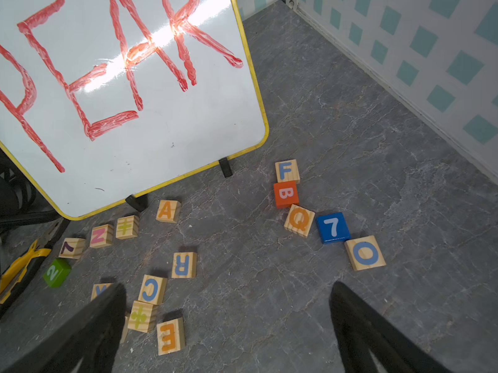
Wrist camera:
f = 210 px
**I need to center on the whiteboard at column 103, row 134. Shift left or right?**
left

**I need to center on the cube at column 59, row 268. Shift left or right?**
left

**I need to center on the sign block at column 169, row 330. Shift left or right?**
left

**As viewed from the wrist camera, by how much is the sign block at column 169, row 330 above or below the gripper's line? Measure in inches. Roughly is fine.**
down 7 in

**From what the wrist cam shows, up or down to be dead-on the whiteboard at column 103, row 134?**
up

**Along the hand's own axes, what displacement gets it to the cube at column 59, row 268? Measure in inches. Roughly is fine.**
left 11 in; down 7 in; forward 7 in

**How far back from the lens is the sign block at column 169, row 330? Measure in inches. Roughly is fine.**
about 10 in

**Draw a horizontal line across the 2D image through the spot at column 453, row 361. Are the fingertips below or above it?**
above

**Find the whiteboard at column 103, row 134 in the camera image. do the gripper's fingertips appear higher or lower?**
lower

